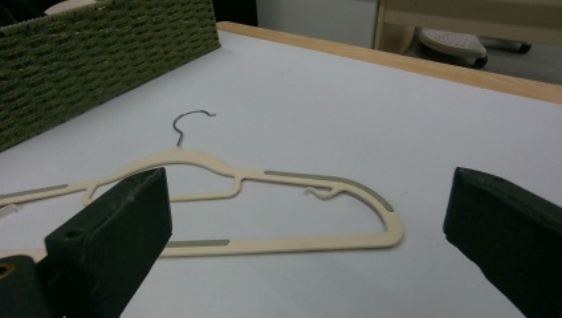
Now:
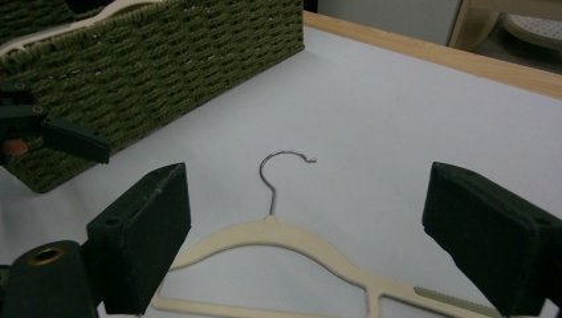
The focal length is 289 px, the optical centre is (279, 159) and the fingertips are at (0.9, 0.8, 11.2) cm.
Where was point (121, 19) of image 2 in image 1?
[58, 15]
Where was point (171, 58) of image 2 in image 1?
[103, 49]
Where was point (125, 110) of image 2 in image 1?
[65, 88]
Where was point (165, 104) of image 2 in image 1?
[100, 85]
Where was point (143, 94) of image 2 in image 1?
[80, 76]
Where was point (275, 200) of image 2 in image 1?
[182, 139]
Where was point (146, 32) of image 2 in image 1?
[79, 27]
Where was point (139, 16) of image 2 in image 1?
[73, 14]
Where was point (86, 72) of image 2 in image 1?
[30, 55]
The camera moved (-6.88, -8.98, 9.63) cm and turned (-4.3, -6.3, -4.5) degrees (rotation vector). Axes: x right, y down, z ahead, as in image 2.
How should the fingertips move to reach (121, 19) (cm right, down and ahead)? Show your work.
In image 1: (58, 15)
Lens distortion: small
With the camera's turn undone = (58, 15) rotated by (4.3, 6.3, 4.5) degrees = (109, -17)
Parallax in y = -17 − 19 = -36 px
Pixels from centre = -17 − 159 = -176 px
Depth = (focal length × move down − pixels from centre × move ahead) ÷ parallax = (289 × (-8.98) − (-176) × 9.63) ÷ (-36) = (-2595.22 − (-1694.88)) ÷ (-36) = -900.34 ÷ (-36) = 25.0 cm
Right of the camera ≈ -13.9 cm
Down from the camera ≈ -12.4 cm
Offset = (right, down, depth) − fingertips = (-13.9, -12.4, 25.0) − (0.9, 0.8, 11.2) = (-14.8, -13.2, 13.8) cm
If I closed now, would that point be between the fingertips? no
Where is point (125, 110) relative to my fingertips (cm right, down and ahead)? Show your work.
In image 1: (65, 88)
Lens distortion: small
With the camera's turn undone = (65, 88) rotated by (4.3, 6.3, 4.5) degrees = (113, 56)
Parallax in y = 56 − 110 = -54 px
Pixels from centre = 56 − 159 = -103 px
Depth = (focal length × move down − pixels from centre × move ahead) ÷ parallax = (289 × (-8.98) − (-103) × 9.63) ÷ (-54) = (-2595.22 − (-991.89)) ÷ (-54) = -1603.33 ÷ (-54) = 29.7 cm
Right of the camera ≈ -16.0 cm
Down from the camera ≈ -5.1 cm
Offset = (right, down, depth) − fingertips = (-16.0, -5.1, 29.7) − (0.9, 0.8, 11.2) = (-16.9, -5.9, 18.5) cm
If I closed now, would that point be between the fingertips? no
